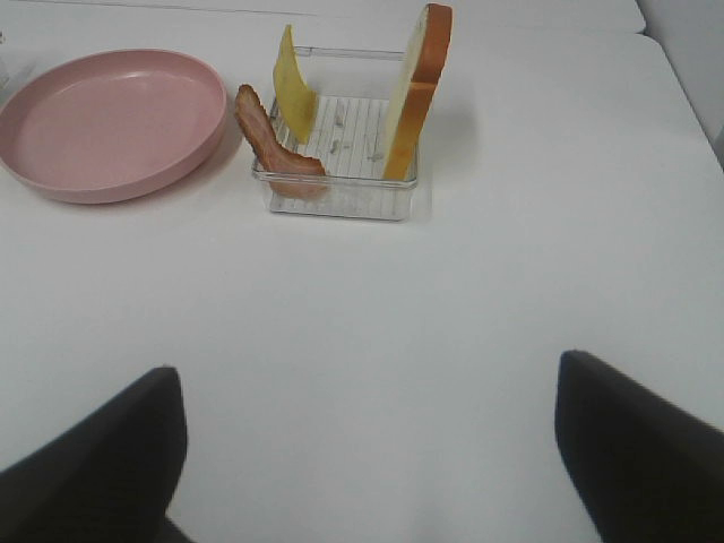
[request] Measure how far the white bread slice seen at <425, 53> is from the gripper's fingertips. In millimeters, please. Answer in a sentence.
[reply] The white bread slice seen at <425, 53> is located 349 millimeters from the end effector's fingertips.
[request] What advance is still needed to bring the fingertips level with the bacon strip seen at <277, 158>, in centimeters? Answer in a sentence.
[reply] The forward offset of the bacon strip seen at <277, 158> from the gripper's fingertips along the gripper's pointing direction is 35.5 centimeters.
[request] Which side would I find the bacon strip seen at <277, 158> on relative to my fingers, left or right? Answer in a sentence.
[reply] To bring the tool in line with the bacon strip seen at <277, 158>, nudge it left.
